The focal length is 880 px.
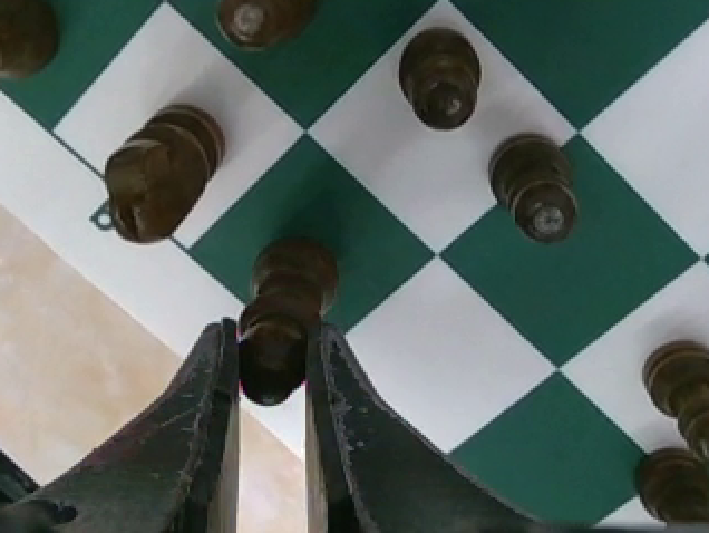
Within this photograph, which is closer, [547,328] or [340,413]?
[340,413]

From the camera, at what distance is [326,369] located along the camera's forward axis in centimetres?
11.8

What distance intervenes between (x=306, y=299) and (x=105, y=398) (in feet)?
0.23

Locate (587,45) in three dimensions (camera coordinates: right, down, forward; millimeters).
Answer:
(43, -41, 163)

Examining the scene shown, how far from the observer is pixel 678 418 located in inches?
6.88

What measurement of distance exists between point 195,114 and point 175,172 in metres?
0.02

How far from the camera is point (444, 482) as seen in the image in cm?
8.5

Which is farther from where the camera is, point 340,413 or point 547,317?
point 547,317

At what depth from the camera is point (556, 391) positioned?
0.633ft

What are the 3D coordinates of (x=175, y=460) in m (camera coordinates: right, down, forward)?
(-0.018, 0.019, 0.088)

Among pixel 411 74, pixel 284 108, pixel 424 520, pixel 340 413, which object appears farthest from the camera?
pixel 284 108

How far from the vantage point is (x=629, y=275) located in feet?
0.59

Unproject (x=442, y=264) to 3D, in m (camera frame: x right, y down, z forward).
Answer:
(0.018, -0.001, 0.182)

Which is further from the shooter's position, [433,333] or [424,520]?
[433,333]

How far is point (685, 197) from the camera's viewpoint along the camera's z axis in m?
0.17

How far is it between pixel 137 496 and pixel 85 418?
0.445 feet

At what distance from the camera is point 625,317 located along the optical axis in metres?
0.18

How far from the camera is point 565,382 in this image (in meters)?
0.19

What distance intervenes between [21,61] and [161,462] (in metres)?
0.10

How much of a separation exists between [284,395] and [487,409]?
0.216ft

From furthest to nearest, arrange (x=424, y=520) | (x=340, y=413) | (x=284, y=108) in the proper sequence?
(x=284, y=108)
(x=340, y=413)
(x=424, y=520)

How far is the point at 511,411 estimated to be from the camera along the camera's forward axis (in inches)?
7.70

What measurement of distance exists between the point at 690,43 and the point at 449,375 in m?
0.08
